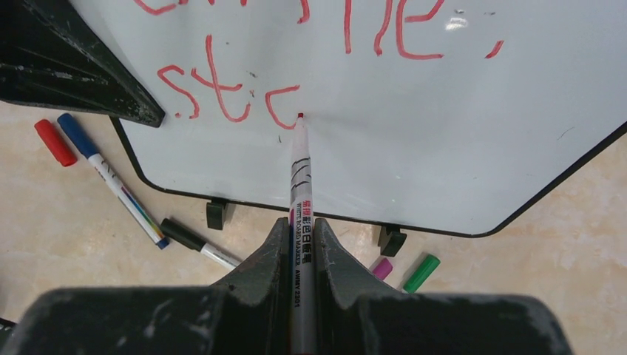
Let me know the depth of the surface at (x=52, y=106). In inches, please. Around 6.9 inches.
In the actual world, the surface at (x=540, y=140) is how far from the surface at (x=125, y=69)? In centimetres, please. Estimated: 23.6 centimetres.
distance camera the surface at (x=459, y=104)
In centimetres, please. About 17.3 centimetres from the camera.
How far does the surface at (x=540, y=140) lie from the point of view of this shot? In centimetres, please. Around 18.4 centimetres.
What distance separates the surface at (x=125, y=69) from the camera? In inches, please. About 6.7 inches from the camera.
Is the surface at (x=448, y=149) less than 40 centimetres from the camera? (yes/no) yes
